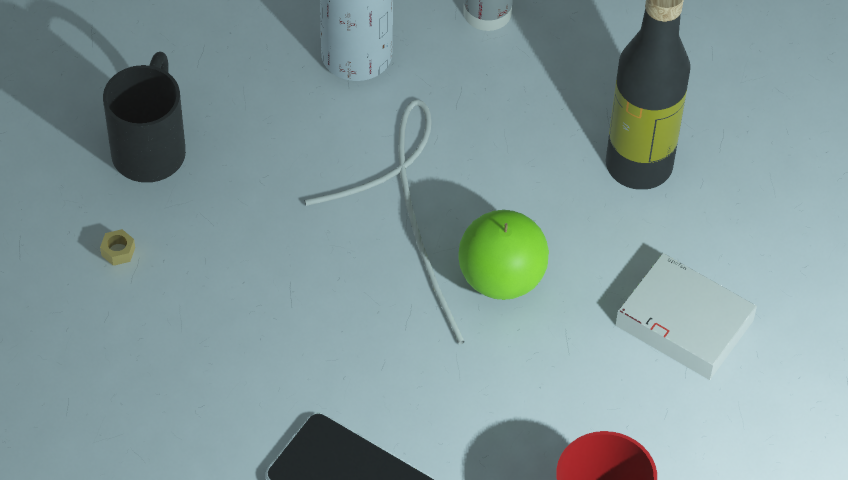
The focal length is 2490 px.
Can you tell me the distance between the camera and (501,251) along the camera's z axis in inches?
80.84

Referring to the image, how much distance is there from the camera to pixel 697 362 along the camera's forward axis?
6.746ft

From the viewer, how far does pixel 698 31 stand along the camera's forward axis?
227.4 cm

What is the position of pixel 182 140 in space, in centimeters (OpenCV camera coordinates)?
(-21.0, -8.6, 215.9)

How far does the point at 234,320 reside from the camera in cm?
208.9

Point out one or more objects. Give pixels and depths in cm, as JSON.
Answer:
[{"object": "bottle", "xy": [649, 100], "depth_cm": 206.7}, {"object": "box", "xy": [686, 316], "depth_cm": 207.0}]

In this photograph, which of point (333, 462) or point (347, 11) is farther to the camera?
point (347, 11)

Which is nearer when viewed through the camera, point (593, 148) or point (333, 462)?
point (333, 462)

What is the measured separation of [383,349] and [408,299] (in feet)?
0.177

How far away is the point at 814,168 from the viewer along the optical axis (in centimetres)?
218.9

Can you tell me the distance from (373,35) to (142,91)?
20.7 centimetres

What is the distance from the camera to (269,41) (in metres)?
2.257

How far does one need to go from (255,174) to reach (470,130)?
0.641 ft

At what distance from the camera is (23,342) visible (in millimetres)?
2073

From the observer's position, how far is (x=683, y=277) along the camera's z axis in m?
2.092

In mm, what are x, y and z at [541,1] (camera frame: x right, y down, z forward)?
(108, -220, 2290)

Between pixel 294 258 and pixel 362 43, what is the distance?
0.205 metres
